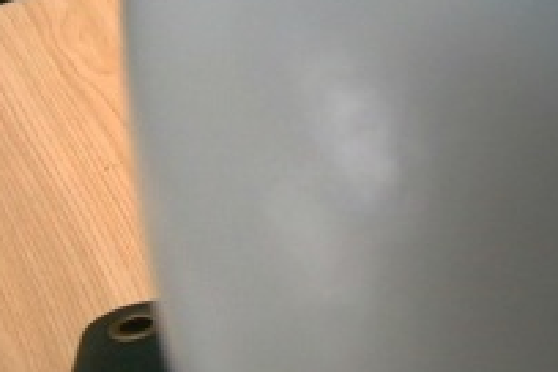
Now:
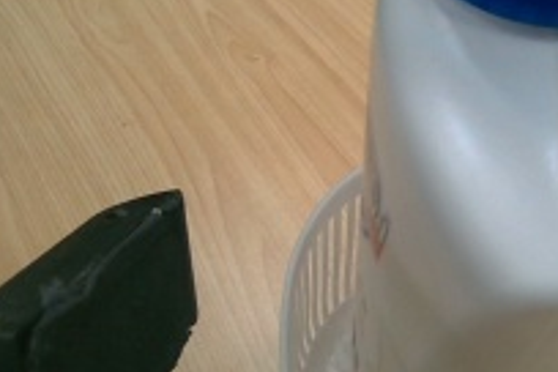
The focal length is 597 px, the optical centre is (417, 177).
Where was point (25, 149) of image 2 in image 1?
[1, 201]
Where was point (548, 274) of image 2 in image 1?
moved
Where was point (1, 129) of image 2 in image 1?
out of view
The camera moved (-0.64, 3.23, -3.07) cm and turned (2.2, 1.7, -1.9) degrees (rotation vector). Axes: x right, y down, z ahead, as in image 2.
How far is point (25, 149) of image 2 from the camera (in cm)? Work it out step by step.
In image 1: (1, 201)
Lens distortion: small
With the camera's turn undone = (1, 201) rotated by (-2.2, -1.7, 1.9) degrees = (-28, 210)
Shift in y = 210 − 149 = 61 px
Pixels from centre = 210 − 177 = 33 px
Depth = (focal length × move down − pixels from centre × move ahead) ÷ shift = (597 × 3.23 − 33 × (-3.07)) ÷ 61 = (1928.31 − (-101.31)) ÷ 61 = 2029.62 ÷ 61 = 33.3 cm
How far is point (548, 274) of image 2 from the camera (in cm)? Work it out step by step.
In image 1: it moved, so can't triangulate
Estimated depth ≈ 7.6 cm
